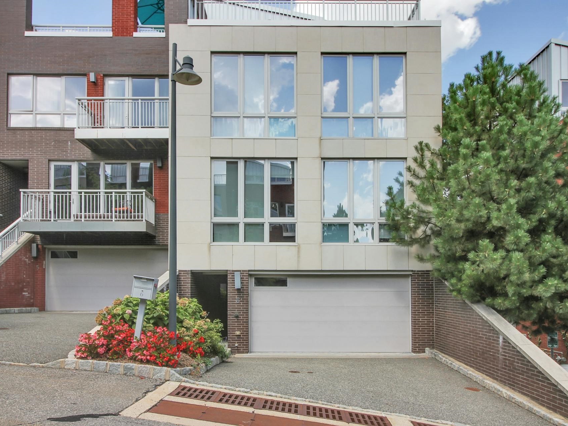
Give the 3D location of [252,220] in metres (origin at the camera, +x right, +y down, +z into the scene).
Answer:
(-0.82, 0.19, 13.04)

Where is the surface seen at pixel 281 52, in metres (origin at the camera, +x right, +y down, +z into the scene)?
(-0.07, -4.30, 13.36)

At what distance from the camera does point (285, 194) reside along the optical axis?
13.2 metres

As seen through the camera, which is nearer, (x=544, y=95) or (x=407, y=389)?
(x=407, y=389)

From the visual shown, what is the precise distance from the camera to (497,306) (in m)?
9.72

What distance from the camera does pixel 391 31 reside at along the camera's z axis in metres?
13.2

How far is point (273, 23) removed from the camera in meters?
13.2

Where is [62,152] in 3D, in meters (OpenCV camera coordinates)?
(-7.15, -1.95, 16.27)

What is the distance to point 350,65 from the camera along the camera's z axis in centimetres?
1332

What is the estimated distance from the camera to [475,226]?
33.6 feet

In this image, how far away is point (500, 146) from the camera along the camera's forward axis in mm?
10337

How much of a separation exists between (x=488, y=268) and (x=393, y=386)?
9.53 ft

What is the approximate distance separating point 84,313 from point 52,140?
566 centimetres

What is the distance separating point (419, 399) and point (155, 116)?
11.1 m

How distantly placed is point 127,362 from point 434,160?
8.02 meters

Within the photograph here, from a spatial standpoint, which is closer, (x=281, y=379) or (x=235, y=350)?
(x=281, y=379)

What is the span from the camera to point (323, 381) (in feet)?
30.5

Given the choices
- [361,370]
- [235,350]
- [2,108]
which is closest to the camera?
[361,370]

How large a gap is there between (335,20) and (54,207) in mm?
9940

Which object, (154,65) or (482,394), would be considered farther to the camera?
(154,65)

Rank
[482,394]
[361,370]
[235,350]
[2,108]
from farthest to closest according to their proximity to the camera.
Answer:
[2,108] > [235,350] > [361,370] > [482,394]

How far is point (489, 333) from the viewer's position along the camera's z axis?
31.5 ft

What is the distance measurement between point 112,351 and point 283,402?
3094 mm
